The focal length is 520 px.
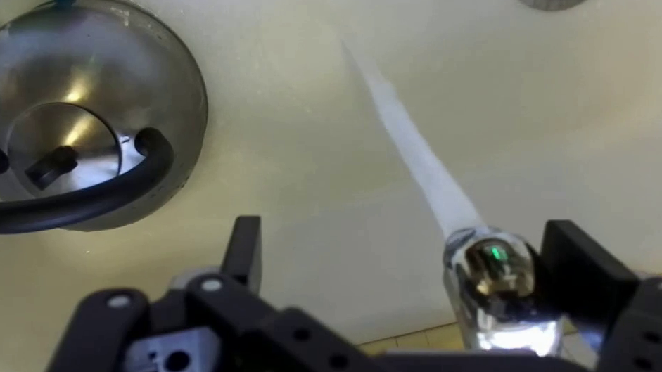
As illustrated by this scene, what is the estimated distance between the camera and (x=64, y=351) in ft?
0.297

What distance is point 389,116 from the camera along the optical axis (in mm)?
516

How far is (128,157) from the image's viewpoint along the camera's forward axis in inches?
14.39

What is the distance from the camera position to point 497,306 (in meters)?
0.155

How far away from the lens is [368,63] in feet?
1.617

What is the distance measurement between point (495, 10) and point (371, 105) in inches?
5.56

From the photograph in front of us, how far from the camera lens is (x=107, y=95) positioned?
37.3 centimetres

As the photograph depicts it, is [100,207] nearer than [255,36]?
Yes

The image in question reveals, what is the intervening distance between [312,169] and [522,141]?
217 mm

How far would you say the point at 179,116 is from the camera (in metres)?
0.424

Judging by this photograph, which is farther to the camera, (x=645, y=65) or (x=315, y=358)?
(x=645, y=65)

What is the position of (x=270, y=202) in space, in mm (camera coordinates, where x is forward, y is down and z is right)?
(538, 18, -64)

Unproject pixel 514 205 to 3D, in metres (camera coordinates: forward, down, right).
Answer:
(0.497, 0.018, 0.171)

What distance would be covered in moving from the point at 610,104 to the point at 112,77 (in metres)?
0.471

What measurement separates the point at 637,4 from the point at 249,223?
19.67 inches

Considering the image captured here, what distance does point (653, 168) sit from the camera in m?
0.498

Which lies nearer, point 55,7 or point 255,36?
point 55,7

